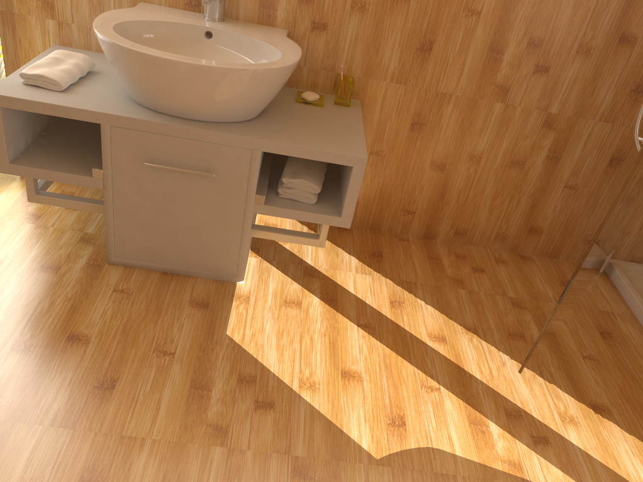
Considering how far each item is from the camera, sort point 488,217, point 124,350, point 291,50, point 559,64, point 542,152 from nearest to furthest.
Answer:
point 124,350 < point 291,50 < point 559,64 < point 542,152 < point 488,217

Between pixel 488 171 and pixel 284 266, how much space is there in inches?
36.6

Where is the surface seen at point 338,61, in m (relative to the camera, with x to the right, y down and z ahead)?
(0.06, -0.66, 2.04)

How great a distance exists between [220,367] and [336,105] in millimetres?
1015

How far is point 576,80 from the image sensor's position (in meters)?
2.07

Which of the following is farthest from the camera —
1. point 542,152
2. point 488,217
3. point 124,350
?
point 488,217

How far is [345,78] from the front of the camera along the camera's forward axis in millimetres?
2032

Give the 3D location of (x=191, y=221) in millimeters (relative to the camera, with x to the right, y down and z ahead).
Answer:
(-434, -64, 1856)

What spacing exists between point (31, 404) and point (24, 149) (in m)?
0.84

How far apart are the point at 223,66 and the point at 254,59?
34cm

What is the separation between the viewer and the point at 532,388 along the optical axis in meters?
1.84

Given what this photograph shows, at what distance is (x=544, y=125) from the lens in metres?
2.18

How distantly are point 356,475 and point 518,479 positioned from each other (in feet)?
1.52

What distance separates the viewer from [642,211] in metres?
2.40

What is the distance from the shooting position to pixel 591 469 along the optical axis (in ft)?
5.30

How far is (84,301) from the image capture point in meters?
1.79

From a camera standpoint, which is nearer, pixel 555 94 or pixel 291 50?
pixel 291 50

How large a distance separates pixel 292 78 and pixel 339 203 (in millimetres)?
535

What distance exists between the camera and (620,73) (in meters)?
2.06

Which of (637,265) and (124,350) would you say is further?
(637,265)

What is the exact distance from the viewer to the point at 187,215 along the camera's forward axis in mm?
1842

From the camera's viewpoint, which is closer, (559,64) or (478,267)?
(559,64)

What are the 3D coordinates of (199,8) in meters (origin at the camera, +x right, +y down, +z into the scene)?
(-0.43, -0.81, 1.94)
